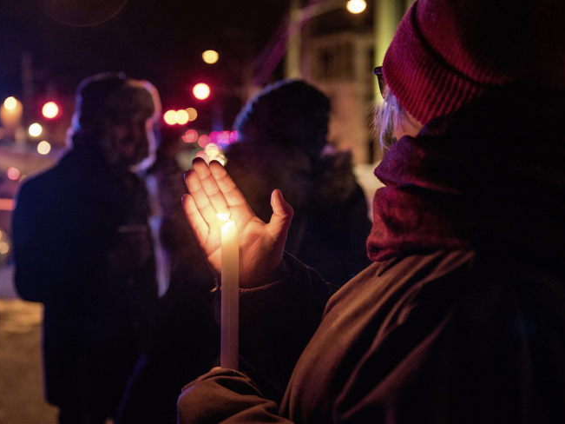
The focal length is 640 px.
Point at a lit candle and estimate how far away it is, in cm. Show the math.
Position in the image: (229, 294)
Edges: (227, 214), (229, 367)
Span in pixels = √((229 − 227)² + (367 − 214)²) = 153 px
Physical span ≈ 21.4 cm
Depth = focal length × physical span ÷ span in pixels = 640 × 21.4 ÷ 153 = 89.5 cm
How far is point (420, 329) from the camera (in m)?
0.78
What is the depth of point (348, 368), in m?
0.82
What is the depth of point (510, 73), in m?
0.78
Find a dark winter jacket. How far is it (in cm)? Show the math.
Position in the image: (83, 274)
Edges: (75, 149), (94, 404)
Span in pixels = √((94 − 75)² + (404 − 149)²) = 256 px
Physical span ≈ 77.9 cm
Depth = focal length × physical span ÷ span in pixels = 640 × 77.9 ÷ 256 = 194.8 cm
